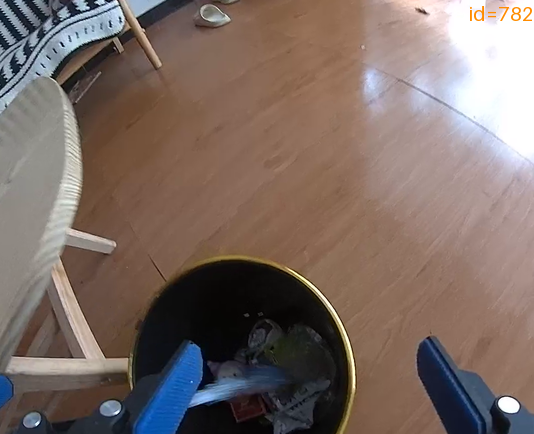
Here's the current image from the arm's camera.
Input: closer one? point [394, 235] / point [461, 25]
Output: point [394, 235]
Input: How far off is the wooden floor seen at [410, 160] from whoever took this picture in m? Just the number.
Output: 0.629
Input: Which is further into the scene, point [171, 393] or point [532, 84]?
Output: point [532, 84]
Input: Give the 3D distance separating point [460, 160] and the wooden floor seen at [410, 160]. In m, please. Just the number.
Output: 0.123
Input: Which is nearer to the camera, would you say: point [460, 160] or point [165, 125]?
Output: point [460, 160]
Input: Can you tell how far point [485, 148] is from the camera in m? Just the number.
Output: 0.599
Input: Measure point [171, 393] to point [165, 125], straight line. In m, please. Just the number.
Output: 0.941
